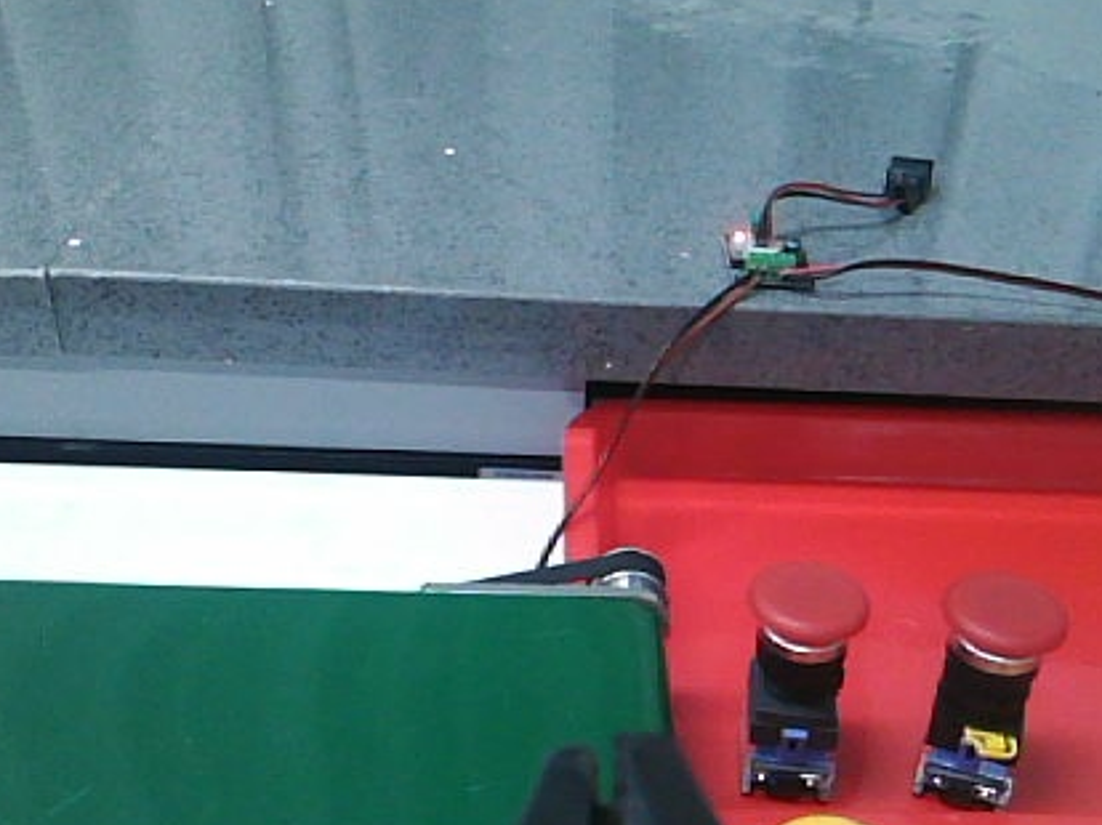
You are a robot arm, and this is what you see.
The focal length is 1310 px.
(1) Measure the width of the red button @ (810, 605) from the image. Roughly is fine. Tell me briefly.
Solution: 4 cm wide.
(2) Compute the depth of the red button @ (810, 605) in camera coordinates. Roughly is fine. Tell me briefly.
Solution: Somewhere near 41 cm.
